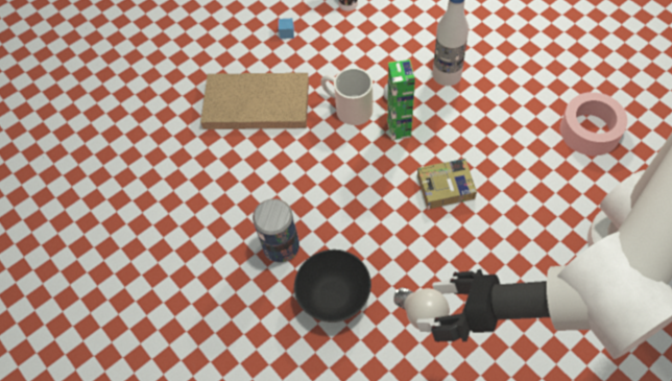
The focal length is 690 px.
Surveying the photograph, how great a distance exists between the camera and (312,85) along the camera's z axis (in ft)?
4.657

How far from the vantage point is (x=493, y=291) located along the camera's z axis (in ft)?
2.655

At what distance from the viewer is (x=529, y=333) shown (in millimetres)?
1140

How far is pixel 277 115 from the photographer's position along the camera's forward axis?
135.5 cm

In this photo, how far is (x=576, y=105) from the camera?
1300mm

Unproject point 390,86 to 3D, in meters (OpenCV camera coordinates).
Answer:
(0.097, -0.185, 1.226)

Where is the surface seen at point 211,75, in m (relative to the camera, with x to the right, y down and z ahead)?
(-0.252, -0.232, 1.412)

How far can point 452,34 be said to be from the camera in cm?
127.4

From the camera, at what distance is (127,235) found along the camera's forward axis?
50.14 inches

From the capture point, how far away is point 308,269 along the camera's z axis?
1187 mm

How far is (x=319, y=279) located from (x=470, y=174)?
0.333 metres

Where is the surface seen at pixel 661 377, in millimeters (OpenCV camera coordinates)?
(519, 298, 1092)

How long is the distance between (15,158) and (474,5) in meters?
0.995

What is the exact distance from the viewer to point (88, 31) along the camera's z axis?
1.524 meters
